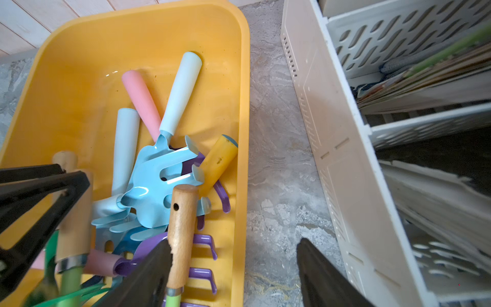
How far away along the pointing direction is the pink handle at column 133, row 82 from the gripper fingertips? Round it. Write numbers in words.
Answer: Seventeen centimetres.
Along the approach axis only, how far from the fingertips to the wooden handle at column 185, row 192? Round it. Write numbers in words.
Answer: Five centimetres.
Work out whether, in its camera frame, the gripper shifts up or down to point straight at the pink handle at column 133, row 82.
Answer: Up.
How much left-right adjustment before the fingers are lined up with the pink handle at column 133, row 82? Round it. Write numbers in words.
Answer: Thirteen centimetres left.
